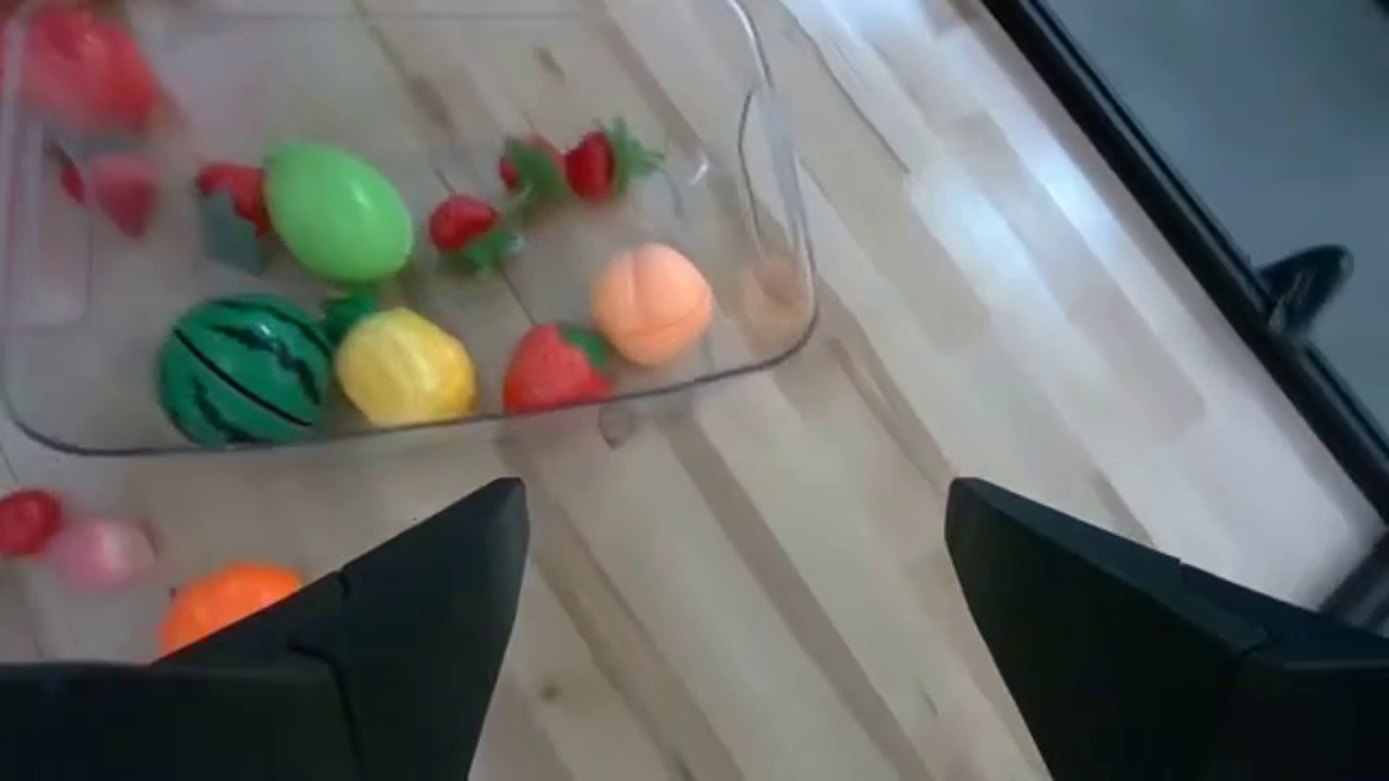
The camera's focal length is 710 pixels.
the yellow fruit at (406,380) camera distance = 27 cm
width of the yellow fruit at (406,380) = 5 cm
